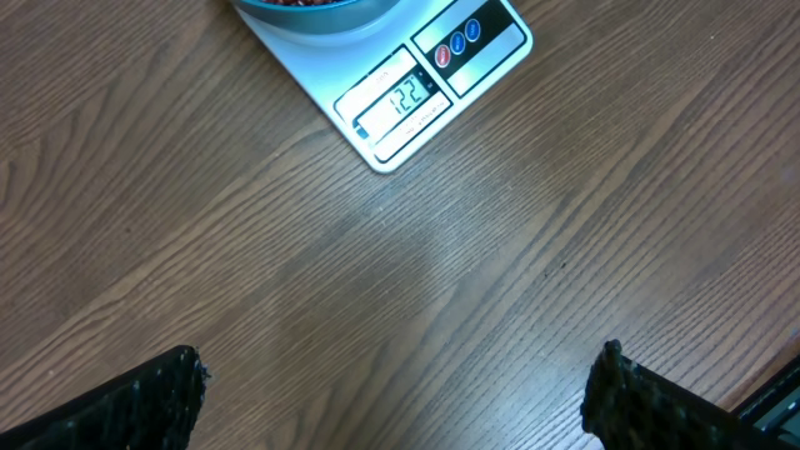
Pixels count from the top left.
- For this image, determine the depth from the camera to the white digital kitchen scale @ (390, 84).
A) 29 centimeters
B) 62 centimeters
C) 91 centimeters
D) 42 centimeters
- A
